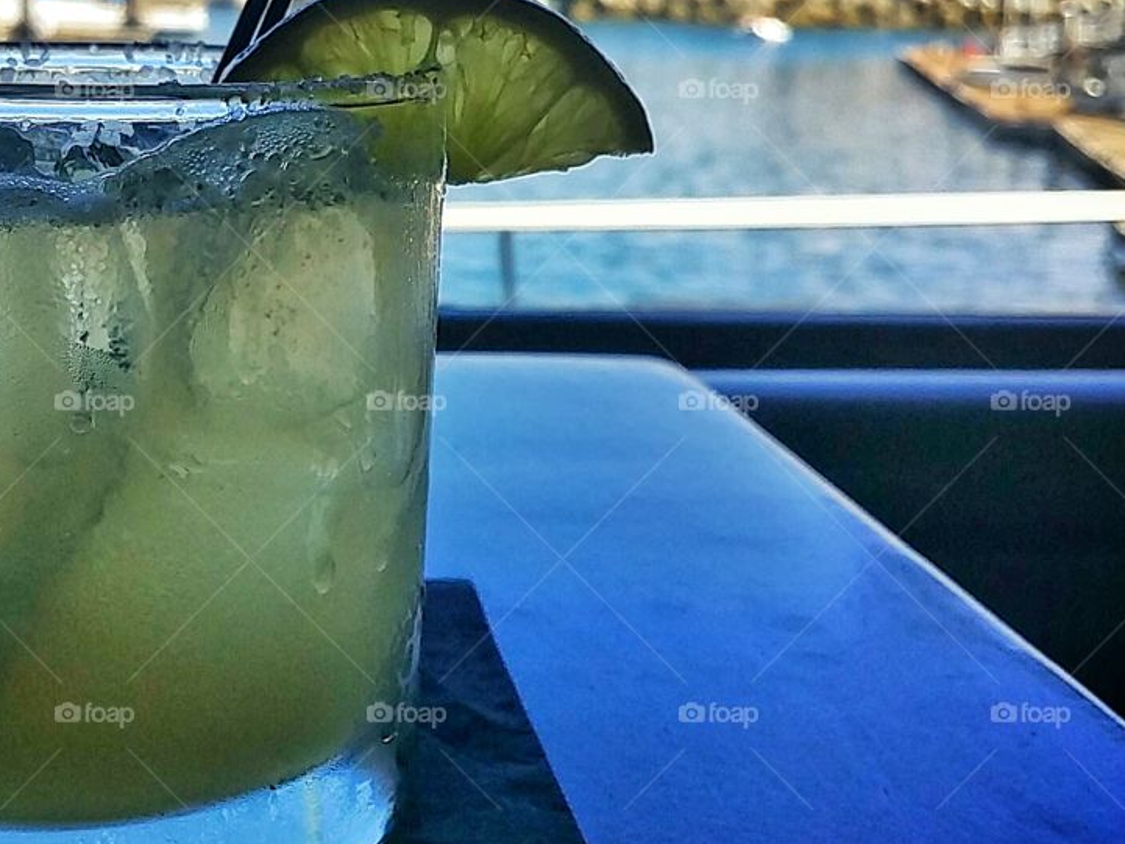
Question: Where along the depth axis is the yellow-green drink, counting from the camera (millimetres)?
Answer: 241

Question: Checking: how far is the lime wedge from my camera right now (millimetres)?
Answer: 277

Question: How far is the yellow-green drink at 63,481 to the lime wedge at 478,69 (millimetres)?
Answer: 73

